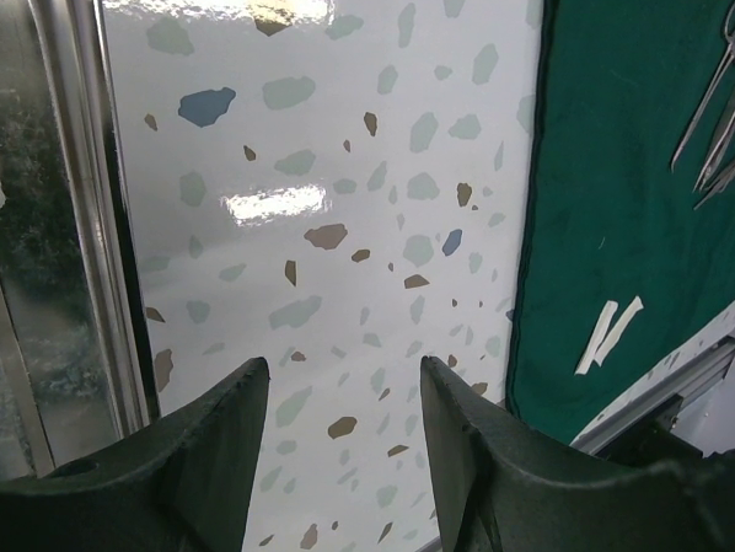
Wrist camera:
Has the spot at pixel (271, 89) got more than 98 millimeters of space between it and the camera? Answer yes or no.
yes
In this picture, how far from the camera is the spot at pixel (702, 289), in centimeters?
54.0
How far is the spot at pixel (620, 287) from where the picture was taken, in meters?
0.401
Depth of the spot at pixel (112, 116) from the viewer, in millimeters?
144
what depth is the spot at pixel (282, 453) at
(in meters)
0.242
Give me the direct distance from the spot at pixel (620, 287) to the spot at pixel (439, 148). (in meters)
0.260
